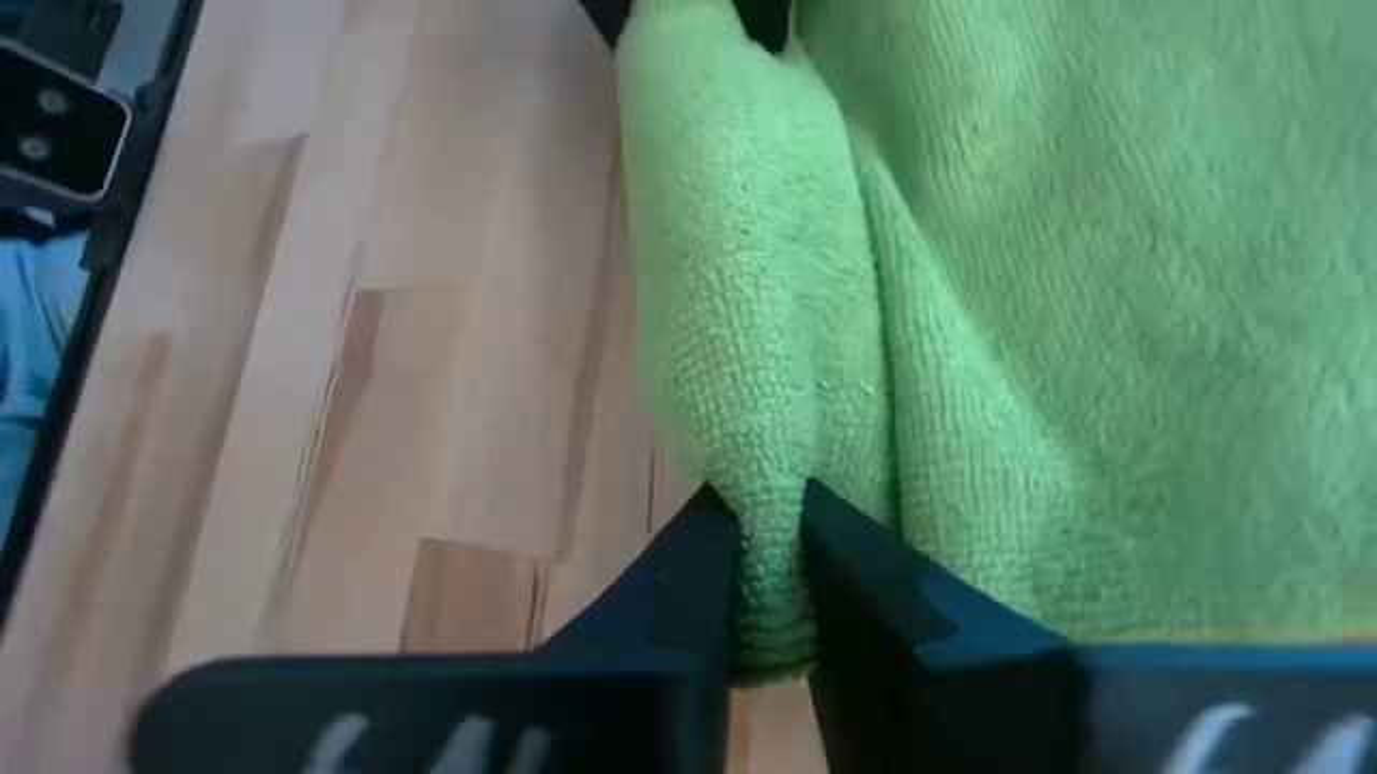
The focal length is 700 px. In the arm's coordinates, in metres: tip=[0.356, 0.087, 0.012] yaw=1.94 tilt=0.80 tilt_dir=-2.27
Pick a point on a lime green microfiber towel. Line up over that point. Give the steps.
Lime green microfiber towel: at (1005, 211)
Spot straight below the gripper: (803, 523)
Offset right in the image ~ 0.041 m
Offset up in the image ~ 0.051 m
Image right, in the arm's axes = (cos(yaw), sin(yaw)) = (cos(1.94), sin(1.94)) = (-0.361, 0.933)
Image up, in the arm's axes = (-sin(yaw), cos(yaw)) = (-0.933, -0.361)
Move = offset right * image right + offset up * image up = 0.041 * (-0.361, 0.933) + 0.051 * (-0.933, -0.361) = (-0.062, 0.020) m
Goal = tip + move = (0.356, 0.087) + (-0.062, 0.020) = (0.294, 0.107) m
Length of the move = sqrt((-0.062)**2 + 0.020**2) = 0.065 m
Lined up before moving (within 0.02 m)? 0.065 >= 0.02, so no
